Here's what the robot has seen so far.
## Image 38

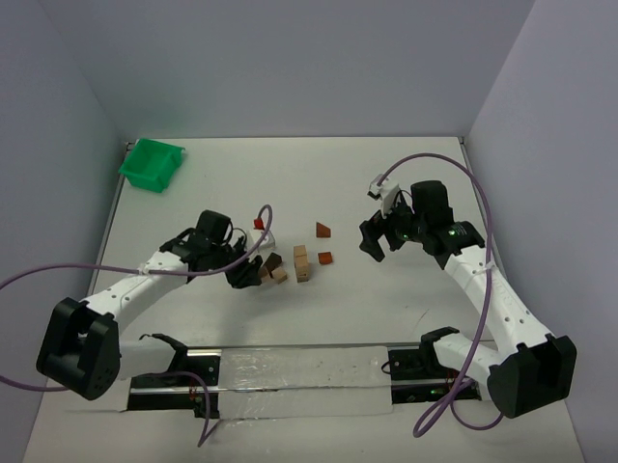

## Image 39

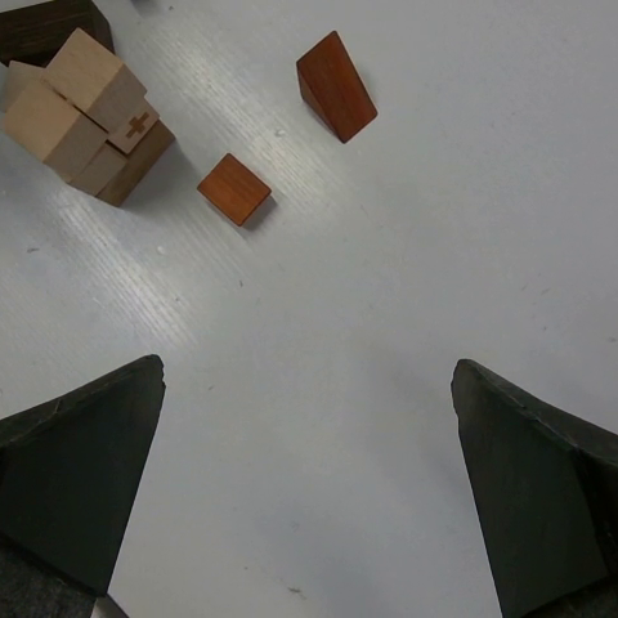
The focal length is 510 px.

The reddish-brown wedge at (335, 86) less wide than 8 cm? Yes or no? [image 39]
yes
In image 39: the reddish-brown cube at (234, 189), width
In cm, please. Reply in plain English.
3.6 cm wide.
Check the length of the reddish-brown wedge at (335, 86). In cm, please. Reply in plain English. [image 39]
Approximately 5.8 cm.
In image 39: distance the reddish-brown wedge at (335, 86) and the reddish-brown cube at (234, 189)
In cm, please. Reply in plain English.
Best guess: 8.5 cm.
